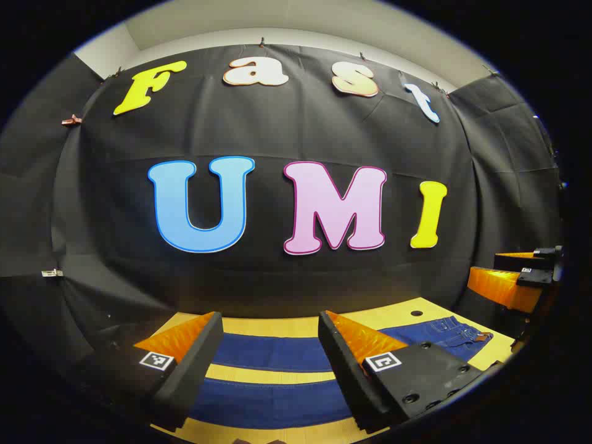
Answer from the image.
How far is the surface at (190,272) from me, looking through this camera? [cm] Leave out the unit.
53.0
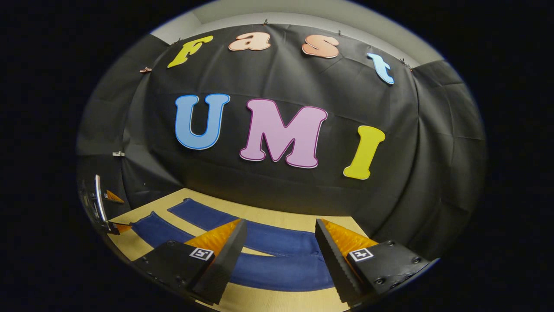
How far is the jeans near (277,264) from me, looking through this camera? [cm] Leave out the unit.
32.8
